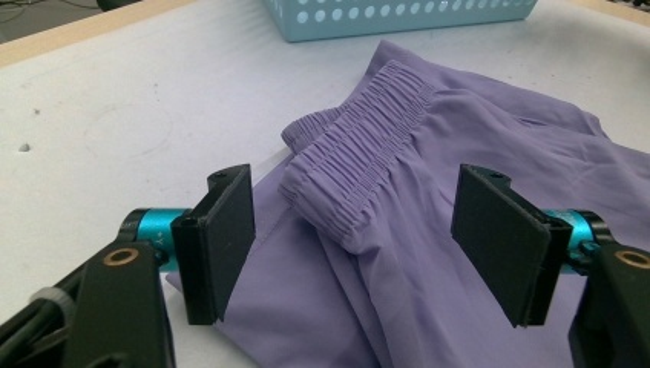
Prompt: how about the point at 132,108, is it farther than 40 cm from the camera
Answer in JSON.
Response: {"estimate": false}

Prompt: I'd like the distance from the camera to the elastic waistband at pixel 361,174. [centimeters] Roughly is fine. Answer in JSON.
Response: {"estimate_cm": 16}

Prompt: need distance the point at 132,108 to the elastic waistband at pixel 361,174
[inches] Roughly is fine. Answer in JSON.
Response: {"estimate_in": 6}

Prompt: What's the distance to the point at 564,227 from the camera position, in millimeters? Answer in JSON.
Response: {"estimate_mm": 71}

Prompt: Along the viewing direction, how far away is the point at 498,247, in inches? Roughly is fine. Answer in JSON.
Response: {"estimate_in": 3}

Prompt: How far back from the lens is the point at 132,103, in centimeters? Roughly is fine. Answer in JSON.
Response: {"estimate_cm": 22}

